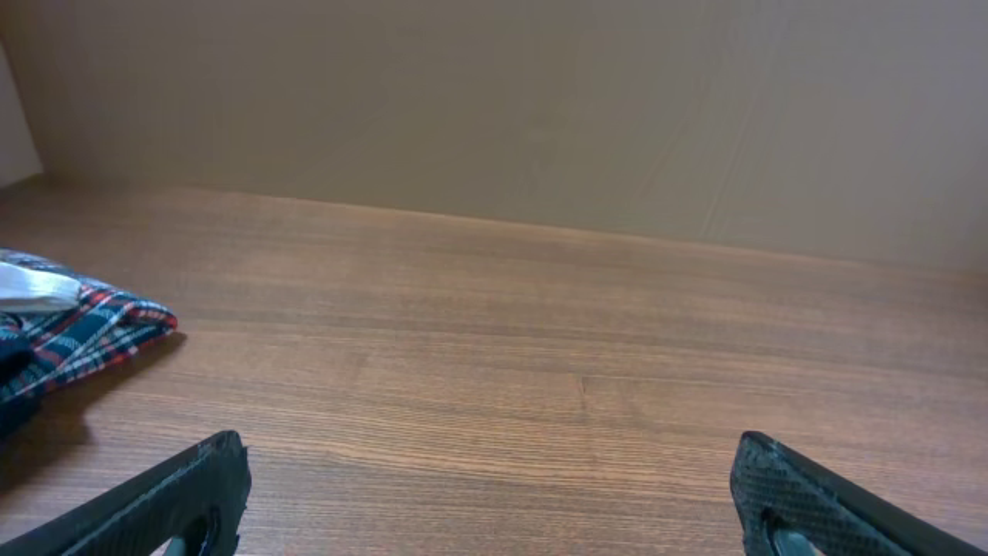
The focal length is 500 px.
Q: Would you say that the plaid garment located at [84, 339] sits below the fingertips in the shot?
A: no
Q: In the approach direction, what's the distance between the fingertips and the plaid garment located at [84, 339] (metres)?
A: 0.196
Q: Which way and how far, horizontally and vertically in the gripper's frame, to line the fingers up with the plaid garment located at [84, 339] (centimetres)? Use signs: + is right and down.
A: [-26.2, 10.1]
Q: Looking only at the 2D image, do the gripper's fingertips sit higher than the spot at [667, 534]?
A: yes
